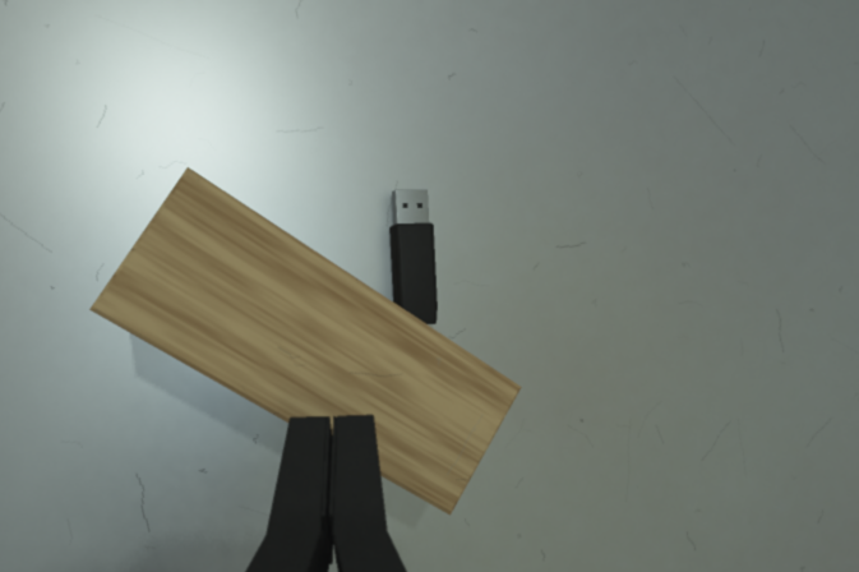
Determine whether the block located at 305,337 is within 50 mm of the end-effector fingertips. Yes or no?
yes
Along the approach vector, what's the offset from the TCP to the plug located at 414,254? A rough figure will do.
84 mm
gripper axis vs the spot at 467,51: inside 40 mm? Yes or no?
no
